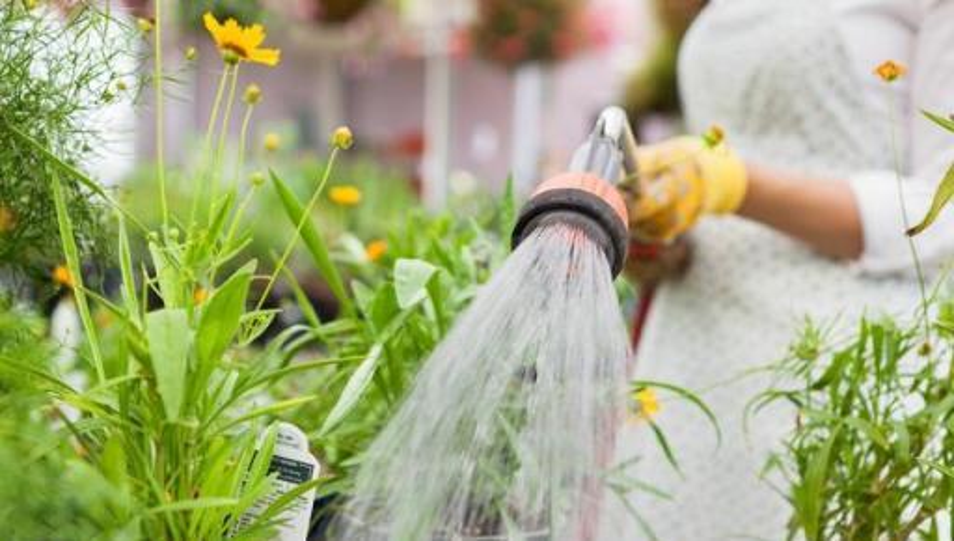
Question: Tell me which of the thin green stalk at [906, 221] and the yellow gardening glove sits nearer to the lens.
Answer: The thin green stalk.

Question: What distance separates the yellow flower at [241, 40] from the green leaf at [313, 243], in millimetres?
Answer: 144 millimeters.

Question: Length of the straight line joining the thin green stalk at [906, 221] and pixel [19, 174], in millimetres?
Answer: 563 millimeters.

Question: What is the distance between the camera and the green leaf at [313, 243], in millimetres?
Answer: 982 millimeters.

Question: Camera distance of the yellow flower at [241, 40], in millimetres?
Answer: 892 millimeters.

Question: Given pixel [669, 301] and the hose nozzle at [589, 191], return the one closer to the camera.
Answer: The hose nozzle at [589, 191].

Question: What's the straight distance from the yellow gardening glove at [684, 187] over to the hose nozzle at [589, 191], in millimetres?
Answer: 389 millimeters.

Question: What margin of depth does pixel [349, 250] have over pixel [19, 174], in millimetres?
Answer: 351 millimeters.

